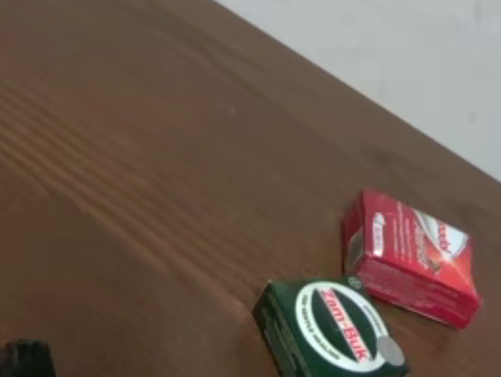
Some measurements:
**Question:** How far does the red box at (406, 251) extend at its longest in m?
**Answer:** 0.093 m

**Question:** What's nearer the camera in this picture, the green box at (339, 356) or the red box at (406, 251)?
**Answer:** the green box

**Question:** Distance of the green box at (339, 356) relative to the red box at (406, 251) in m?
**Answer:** 0.100 m

